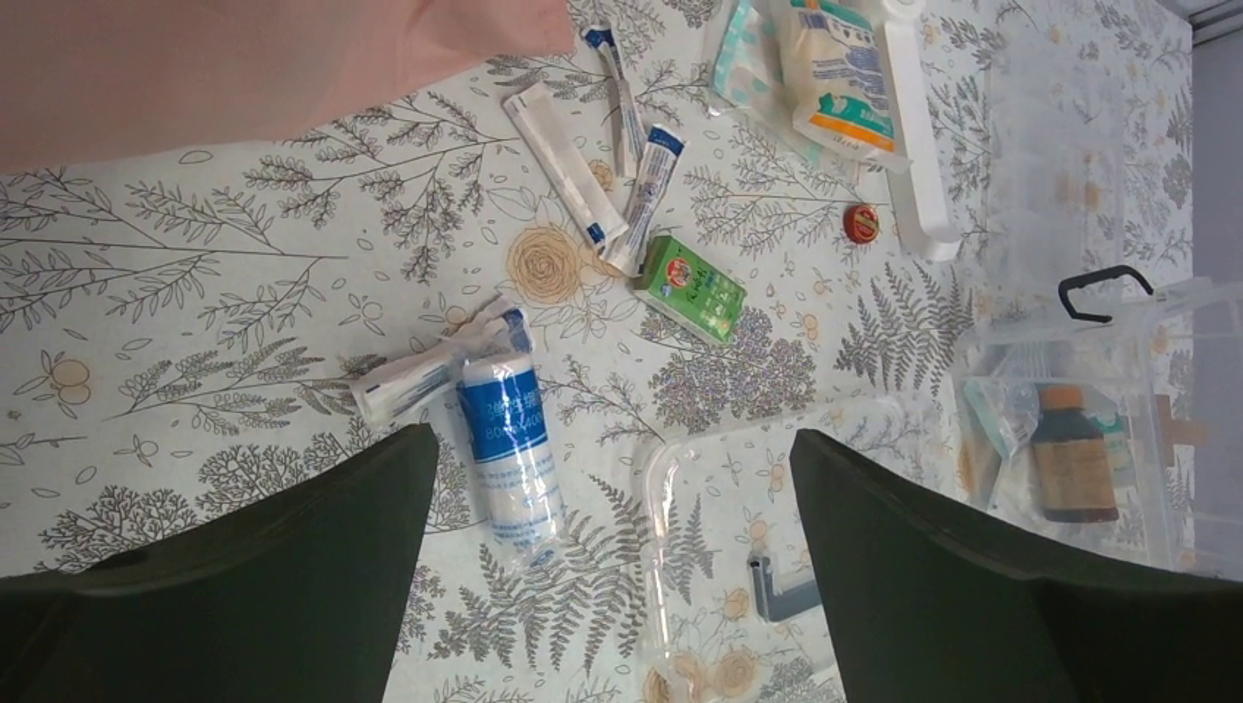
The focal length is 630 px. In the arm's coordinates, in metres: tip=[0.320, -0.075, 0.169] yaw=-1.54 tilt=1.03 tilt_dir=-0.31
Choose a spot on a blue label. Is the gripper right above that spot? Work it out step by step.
Blue label: at (503, 409)
Going straight down, the gripper lands at: (464, 422)
Offset right in the picture ~ 0.013 m
Offset up in the picture ~ 0.006 m
Picture right, in the arm's axes = (cos(yaw), sin(yaw)) = (cos(-1.54), sin(-1.54)) = (0.031, -1.000)
Picture up, in the arm's axes = (-sin(yaw), cos(yaw)) = (1.000, 0.031)
Move = offset right * picture right + offset up * picture up = 0.013 * (0.031, -1.000) + 0.006 * (1.000, 0.031) = (0.006, -0.013) m
Goal = tip + move = (0.320, -0.075) + (0.006, -0.013) = (0.326, -0.088) m
Length of the move = sqrt(0.006**2 + (-0.013)**2) = 0.014 m
Lined up (within 0.02 m)? 0.014 < 0.02, so yes
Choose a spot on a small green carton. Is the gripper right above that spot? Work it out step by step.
Small green carton: at (683, 286)
Going straight down, the gripper lands at: (464, 422)
Offset right in the picture ~ 0.113 m
Offset up in the picture ~ 0.070 m
Picture right, in the arm's axes = (cos(yaw), sin(yaw)) = (cos(-1.54), sin(-1.54)) = (0.031, -1.000)
Picture up, in the arm's axes = (-sin(yaw), cos(yaw)) = (1.000, 0.031)
Move = offset right * picture right + offset up * picture up = 0.113 * (0.031, -1.000) + 0.070 * (1.000, 0.031) = (0.074, -0.111) m
Goal = tip + move = (0.320, -0.075) + (0.074, -0.111) = (0.394, -0.186) m
Length of the move = sqrt(0.074**2 + (-0.111)**2) = 0.133 m
Lined up (within 0.02 m)? 0.133 >= 0.02, so no
